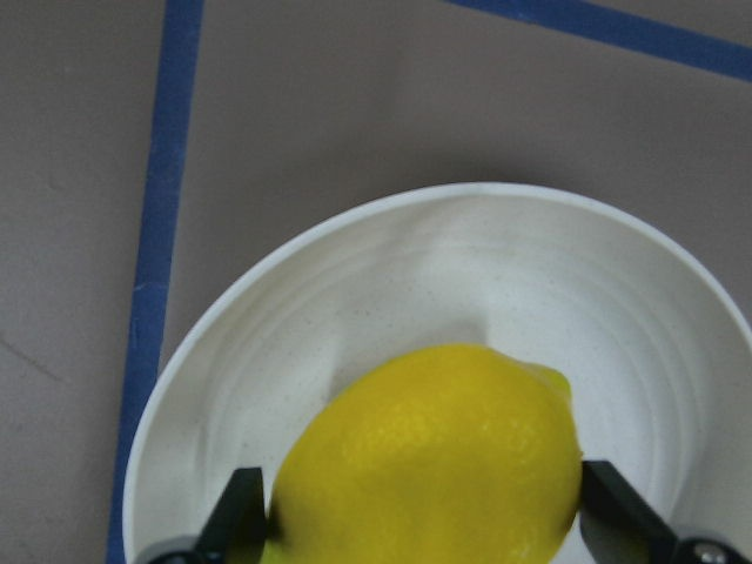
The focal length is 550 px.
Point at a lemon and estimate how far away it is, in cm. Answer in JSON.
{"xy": [442, 458], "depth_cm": 13.8}
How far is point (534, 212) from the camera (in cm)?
15.2
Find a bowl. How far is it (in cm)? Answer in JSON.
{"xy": [549, 276], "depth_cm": 17.0}
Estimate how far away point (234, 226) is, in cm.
16.4
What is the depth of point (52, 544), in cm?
17.8
